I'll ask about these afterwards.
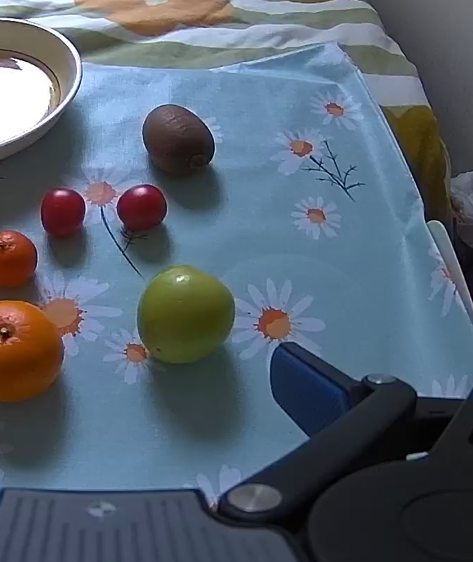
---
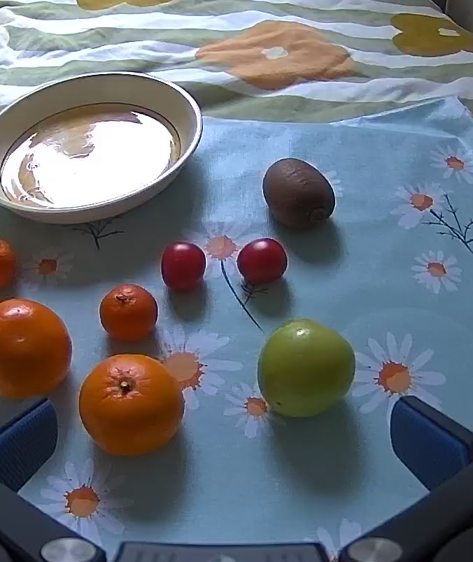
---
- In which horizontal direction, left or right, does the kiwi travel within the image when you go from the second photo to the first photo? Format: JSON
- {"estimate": "left"}
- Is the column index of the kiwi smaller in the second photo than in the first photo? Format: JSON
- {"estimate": "no"}
